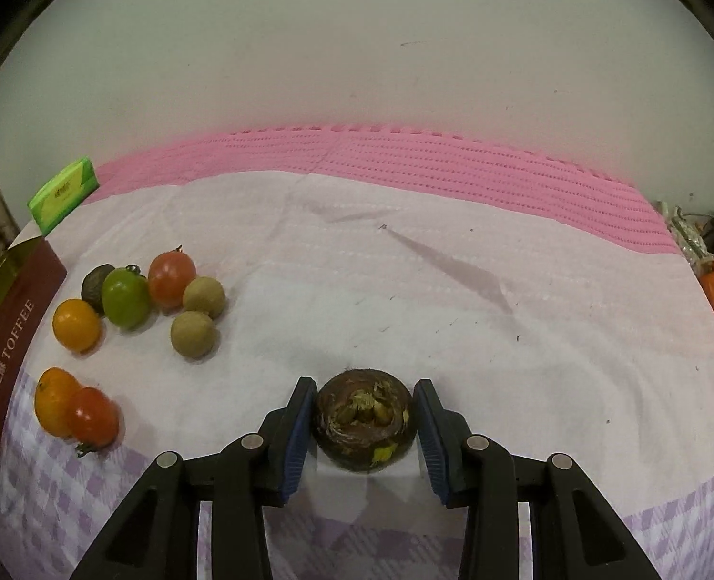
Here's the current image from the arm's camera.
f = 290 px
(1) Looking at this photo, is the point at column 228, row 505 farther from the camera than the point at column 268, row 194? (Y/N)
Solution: N
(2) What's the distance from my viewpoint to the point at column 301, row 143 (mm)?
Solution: 308 mm
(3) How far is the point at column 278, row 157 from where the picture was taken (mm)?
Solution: 284 mm
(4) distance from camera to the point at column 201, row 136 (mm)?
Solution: 362 mm
